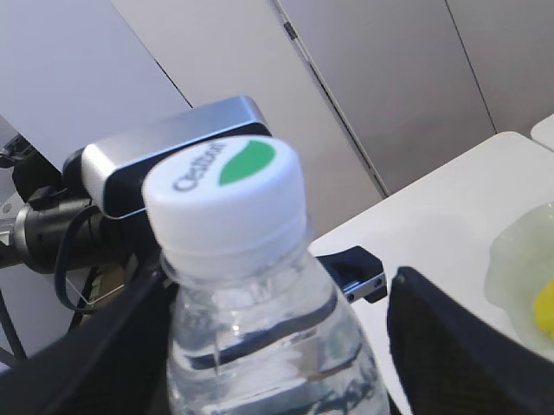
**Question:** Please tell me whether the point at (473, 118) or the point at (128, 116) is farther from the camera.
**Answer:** The point at (473, 118).

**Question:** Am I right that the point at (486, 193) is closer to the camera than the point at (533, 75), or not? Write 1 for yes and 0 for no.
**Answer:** 1

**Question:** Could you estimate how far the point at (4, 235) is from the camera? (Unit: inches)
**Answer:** 12.2in.

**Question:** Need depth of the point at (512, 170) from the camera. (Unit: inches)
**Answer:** 27.0in.

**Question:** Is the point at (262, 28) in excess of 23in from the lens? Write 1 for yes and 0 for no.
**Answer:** 1

